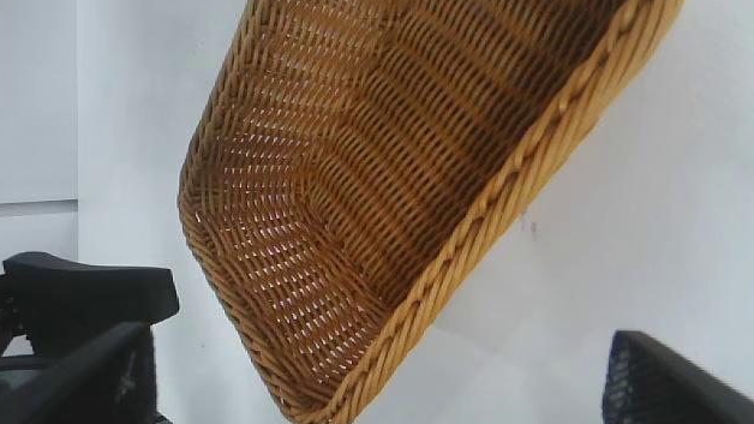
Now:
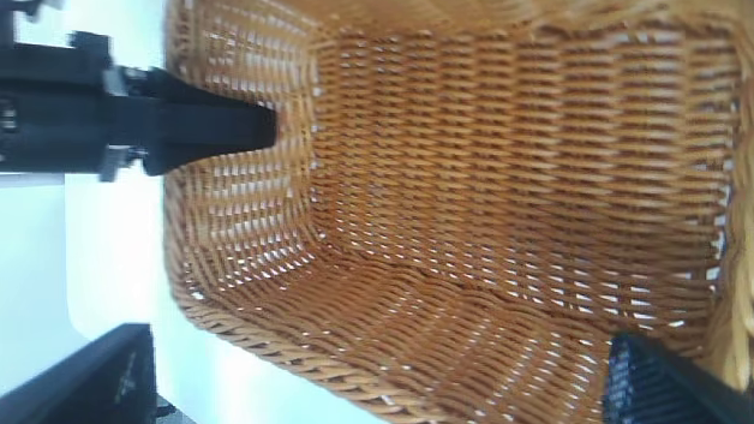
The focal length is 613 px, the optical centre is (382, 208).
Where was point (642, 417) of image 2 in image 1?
on the gripper
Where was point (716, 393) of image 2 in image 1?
on the gripper
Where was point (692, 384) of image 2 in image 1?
on the gripper
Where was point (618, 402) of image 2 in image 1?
on the gripper
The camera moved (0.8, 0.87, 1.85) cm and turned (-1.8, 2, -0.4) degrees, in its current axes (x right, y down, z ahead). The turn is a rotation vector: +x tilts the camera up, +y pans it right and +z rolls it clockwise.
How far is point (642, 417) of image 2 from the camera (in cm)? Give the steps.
Same point in image 1: it moves with the camera, so can't triangulate
Depth by eye ≈ 10.7 cm
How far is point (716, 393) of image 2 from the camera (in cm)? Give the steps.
Same point in image 1: it moves with the camera, so can't triangulate
Depth by eye ≈ 9.4 cm
